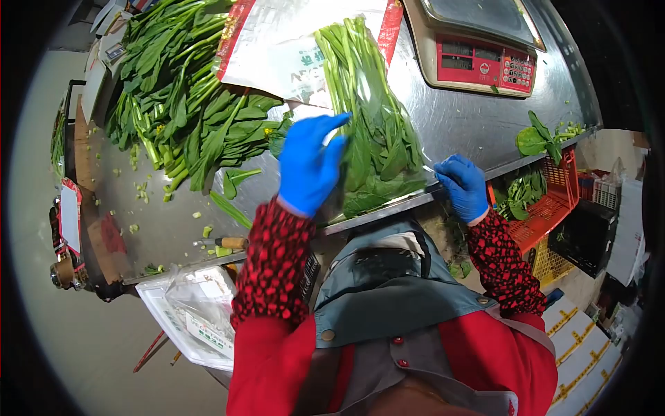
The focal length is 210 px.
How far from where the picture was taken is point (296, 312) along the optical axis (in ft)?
0.964

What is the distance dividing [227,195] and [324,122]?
303 millimetres

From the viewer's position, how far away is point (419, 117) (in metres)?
0.357

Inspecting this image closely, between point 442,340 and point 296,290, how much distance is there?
8.40 inches

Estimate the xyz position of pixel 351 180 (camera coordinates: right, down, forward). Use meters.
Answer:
(0.028, -0.037, 0.345)

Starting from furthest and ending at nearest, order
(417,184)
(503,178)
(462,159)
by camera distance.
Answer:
(503,178)
(417,184)
(462,159)

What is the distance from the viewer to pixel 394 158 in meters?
0.311

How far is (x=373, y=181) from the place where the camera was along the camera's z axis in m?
0.340

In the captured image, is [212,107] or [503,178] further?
[503,178]

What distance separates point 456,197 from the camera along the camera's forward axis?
0.276m

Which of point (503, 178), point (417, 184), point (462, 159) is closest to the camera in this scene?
point (462, 159)

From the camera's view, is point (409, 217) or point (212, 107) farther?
point (409, 217)

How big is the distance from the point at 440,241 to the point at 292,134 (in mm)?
1180

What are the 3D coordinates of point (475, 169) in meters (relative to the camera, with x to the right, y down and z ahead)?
(0.209, -0.050, 0.260)

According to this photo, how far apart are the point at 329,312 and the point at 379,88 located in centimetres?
32.1

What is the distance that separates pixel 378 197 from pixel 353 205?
0.044m

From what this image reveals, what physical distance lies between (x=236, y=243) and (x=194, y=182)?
0.166m

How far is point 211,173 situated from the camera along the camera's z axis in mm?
418

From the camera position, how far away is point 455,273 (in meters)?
1.255

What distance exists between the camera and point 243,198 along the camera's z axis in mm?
435

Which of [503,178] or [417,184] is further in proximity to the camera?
[503,178]

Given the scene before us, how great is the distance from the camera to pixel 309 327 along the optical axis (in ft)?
0.733

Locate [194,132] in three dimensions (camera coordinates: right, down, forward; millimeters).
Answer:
(-294, -149, 362)
